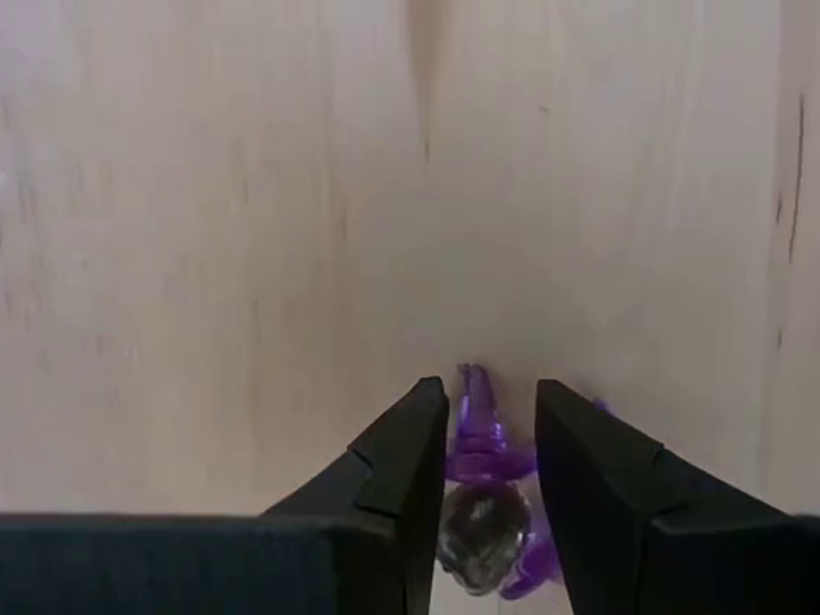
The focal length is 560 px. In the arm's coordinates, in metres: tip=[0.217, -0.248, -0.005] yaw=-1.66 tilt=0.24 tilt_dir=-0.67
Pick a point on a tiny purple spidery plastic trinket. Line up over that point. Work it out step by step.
Tiny purple spidery plastic trinket: at (497, 552)
Going straight down, the gripper lands at: (496, 407)
Gap right in the image ≈ -0.003 m
Gap up in the image ≈ -0.021 m
Image right, in the arm's axes = (cos(yaw), sin(yaw)) = (cos(-1.66), sin(-1.66)) = (-0.089, -0.996)
Image up, in the arm's axes = (-sin(yaw), cos(yaw)) = (0.996, -0.089)
Move = gap right · image right + gap up · image up = -0.003 · (-0.089, -0.996) + (-0.021) · (0.996, -0.089) = (-0.021, 0.005) m
Goal = tip + move = (0.217, -0.248) + (-0.021, 0.005) = (0.196, -0.243) m
Distance to move = √((-0.021)² + 0.005²) = 0.022 m
Lined up to begin with (within 0.02 m)? 0.022 ≥ 0.02, so no
